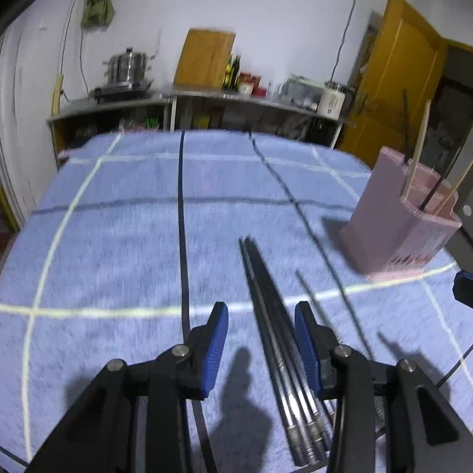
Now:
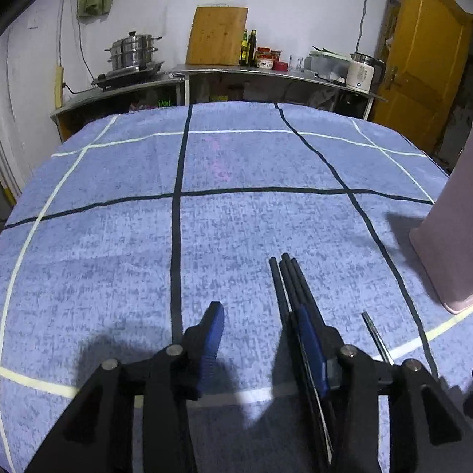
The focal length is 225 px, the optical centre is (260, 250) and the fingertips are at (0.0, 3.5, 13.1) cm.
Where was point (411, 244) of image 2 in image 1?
[339, 237]
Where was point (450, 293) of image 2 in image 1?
[367, 266]
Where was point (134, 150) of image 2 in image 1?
[142, 166]
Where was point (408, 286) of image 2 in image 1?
[331, 260]
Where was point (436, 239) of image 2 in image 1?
[357, 232]
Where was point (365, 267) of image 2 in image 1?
[299, 248]
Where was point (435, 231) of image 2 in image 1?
[357, 227]
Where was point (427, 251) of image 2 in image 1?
[351, 241]
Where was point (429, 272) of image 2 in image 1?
[352, 254]
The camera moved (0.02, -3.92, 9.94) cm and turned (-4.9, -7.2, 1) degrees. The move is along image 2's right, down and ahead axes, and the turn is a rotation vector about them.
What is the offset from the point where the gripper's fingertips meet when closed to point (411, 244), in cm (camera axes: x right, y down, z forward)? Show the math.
In image 1: (339, 237)
Lens distortion: too large to triangulate
Estimated depth ~ 18.1 cm
Right of the camera ~ 14.6 cm
Down from the camera ~ -0.5 cm
Offset = (right, down, depth) - fingertips = (14.6, -0.5, 18.1) - (0.0, 3.5, 13.1) = (14.6, -4.0, 5.0) cm
Would closing now pinch that exact spot? no
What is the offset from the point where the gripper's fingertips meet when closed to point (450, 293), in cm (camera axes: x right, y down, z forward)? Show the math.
In image 1: (367, 266)
Lens distortion: too large to triangulate
Estimated depth ~ 14.0 cm
Right of the camera ~ 16.6 cm
Down from the camera ~ 3.8 cm
Offset = (right, down, depth) - fingertips = (16.6, 3.8, 14.0) - (0.0, 3.5, 13.1) = (16.6, 0.3, 0.9) cm
Would closing now pinch that exact spot? no
